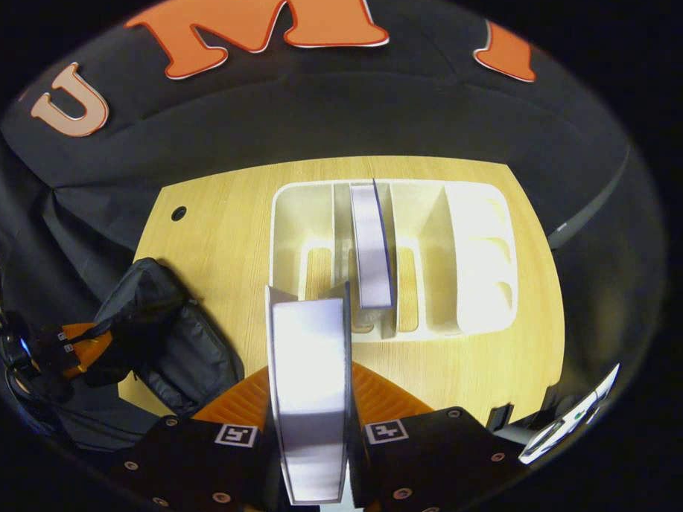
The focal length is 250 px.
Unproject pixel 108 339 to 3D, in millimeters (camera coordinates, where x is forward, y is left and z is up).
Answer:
(213, 354, -147)

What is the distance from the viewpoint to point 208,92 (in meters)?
0.29

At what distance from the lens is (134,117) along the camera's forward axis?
28.4cm

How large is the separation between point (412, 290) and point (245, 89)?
1.720 ft

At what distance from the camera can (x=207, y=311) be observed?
447 mm

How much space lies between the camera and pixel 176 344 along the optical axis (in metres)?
0.38

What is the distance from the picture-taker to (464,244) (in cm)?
30.7

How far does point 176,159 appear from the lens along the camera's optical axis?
48.9cm

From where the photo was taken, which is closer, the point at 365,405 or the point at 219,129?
the point at 365,405

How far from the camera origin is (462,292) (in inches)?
11.50

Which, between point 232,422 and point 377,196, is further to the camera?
point 377,196

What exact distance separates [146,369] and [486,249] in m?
0.71

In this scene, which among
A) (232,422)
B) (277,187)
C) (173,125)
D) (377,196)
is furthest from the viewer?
(277,187)

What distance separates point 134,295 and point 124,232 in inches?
24.18

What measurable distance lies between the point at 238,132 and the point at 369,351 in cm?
57.3

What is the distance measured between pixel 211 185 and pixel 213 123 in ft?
0.84

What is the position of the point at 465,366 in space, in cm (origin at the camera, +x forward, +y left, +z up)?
(35.4, -23.7, -22.1)

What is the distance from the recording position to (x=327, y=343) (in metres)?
0.10

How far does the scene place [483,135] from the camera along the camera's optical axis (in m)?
0.41

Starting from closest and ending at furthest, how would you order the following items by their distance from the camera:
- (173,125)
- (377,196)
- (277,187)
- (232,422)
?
1. (232,422)
2. (377,196)
3. (173,125)
4. (277,187)

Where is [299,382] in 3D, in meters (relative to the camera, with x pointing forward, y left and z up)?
(0.095, 0.017, -0.066)

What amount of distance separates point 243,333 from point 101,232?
91.2 cm

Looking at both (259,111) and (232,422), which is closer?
(232,422)
